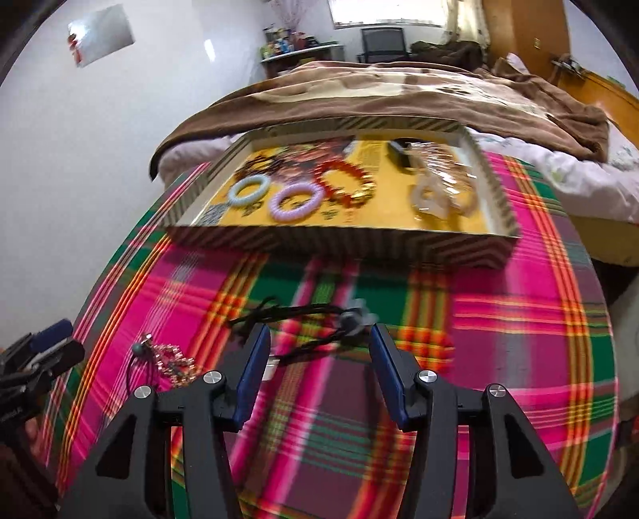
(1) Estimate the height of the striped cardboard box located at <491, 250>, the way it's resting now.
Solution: It's 3.1 cm tall.
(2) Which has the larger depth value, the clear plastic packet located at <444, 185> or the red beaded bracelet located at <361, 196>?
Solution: The red beaded bracelet is farther.
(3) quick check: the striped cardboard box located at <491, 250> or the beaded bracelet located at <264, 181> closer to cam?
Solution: The striped cardboard box, I think.
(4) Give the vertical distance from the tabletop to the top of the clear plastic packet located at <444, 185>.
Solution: It reaches 4.7 cm.
